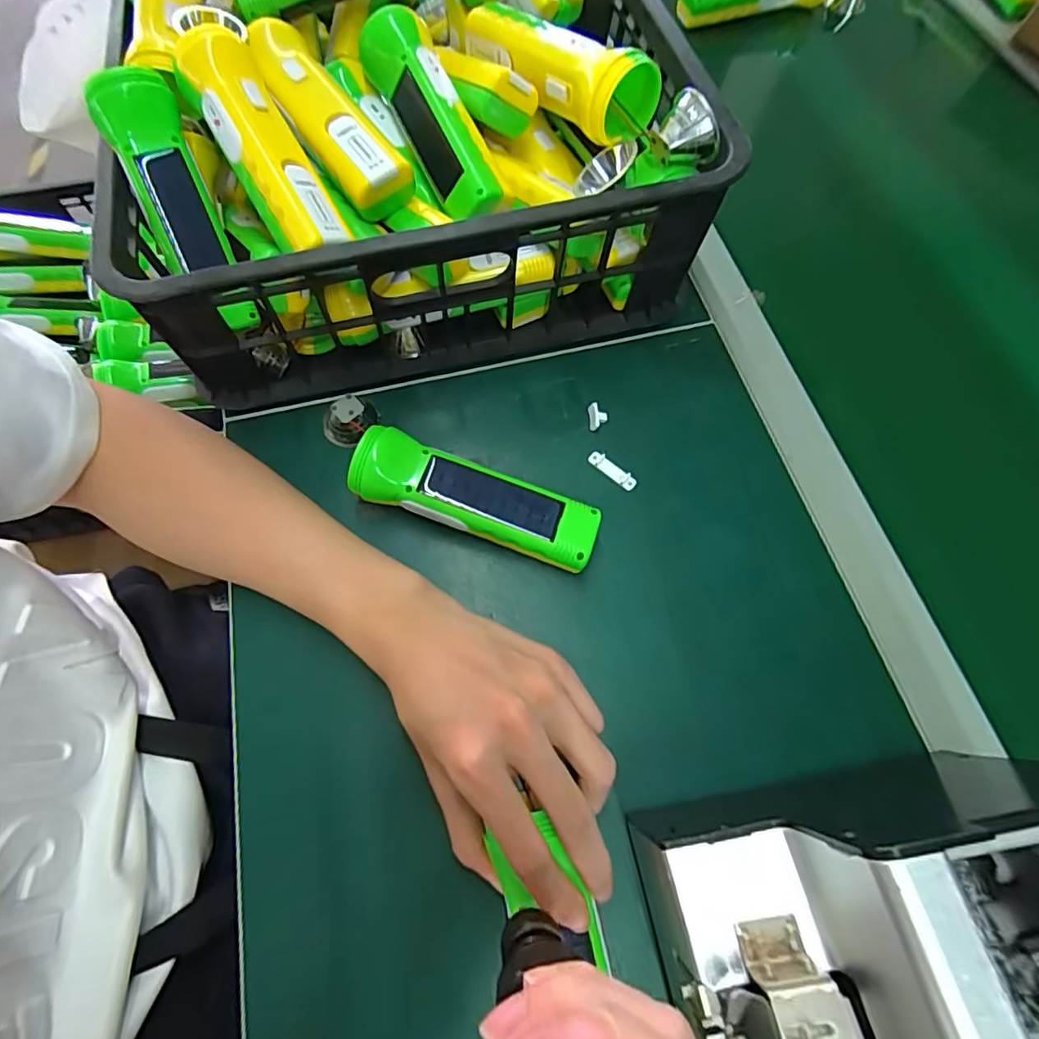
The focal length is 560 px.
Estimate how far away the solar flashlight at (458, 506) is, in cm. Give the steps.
Opposite edges: (351, 455), (595, 538)
Actual span ≈ 17.3 cm
Span in pixels = √((595 - 351)² + (538 - 455)²) = 258 px
Depth = focal length × actual span / span in pixels = 560 × 17.3 / 258 = 37.6 cm
